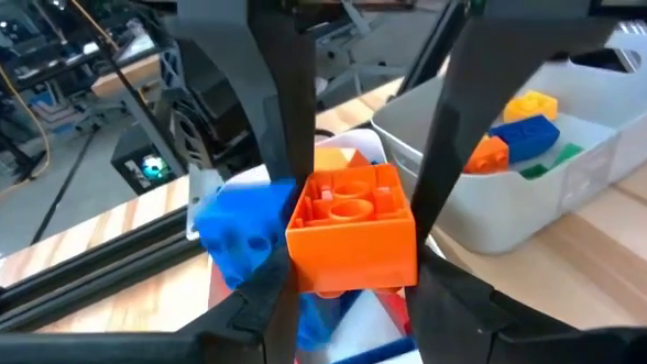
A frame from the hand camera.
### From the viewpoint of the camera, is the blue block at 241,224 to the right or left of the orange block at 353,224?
Left

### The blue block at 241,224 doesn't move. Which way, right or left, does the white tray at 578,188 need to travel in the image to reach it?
Left

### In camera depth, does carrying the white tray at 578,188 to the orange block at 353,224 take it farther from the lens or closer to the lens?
Closer

